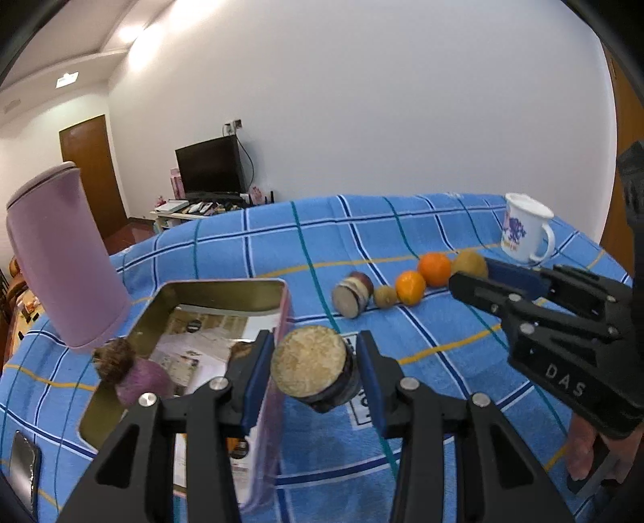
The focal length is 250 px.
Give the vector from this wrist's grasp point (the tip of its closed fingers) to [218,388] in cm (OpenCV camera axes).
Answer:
(-3.3, 0.4, -5.7)

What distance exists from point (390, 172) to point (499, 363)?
125.7 cm

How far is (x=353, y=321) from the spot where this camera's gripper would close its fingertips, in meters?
0.123

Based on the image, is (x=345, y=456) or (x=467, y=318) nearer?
(x=345, y=456)

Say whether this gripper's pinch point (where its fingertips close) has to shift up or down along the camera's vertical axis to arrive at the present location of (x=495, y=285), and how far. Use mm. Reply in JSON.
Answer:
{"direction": "up", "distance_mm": 29}

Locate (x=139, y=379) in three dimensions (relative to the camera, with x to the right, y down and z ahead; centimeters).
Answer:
(-12.9, 7.7, 13.5)

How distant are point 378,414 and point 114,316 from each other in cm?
33.3

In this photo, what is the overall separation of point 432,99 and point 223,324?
131.9cm

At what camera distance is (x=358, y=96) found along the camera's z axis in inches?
41.72

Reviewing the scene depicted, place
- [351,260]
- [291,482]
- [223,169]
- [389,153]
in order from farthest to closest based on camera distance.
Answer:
[223,169] > [389,153] > [351,260] > [291,482]

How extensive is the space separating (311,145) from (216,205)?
839mm

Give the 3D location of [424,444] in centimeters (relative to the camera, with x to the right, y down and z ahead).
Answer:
(2.9, 4.5, 4.9)

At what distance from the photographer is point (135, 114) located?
192.8cm

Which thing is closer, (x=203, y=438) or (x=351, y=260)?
(x=203, y=438)

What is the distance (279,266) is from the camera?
0.310m

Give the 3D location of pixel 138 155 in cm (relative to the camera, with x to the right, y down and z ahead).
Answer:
(-224.9, -152.0, 226.1)

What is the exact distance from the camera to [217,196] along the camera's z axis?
5.659 ft

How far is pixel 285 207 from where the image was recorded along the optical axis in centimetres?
36.9

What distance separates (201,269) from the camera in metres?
0.313

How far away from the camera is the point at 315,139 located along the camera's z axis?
1.316 meters

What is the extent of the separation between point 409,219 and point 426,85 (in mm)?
1068

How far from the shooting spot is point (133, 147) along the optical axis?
7.387ft

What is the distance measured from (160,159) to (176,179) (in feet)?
1.772

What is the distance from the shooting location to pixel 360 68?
3.138 feet

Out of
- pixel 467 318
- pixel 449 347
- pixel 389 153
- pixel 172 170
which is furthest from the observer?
pixel 172 170

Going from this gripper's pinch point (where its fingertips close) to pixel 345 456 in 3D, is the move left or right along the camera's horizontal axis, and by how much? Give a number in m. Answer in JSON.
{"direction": "right", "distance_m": 0.021}

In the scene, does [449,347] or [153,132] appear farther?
[153,132]
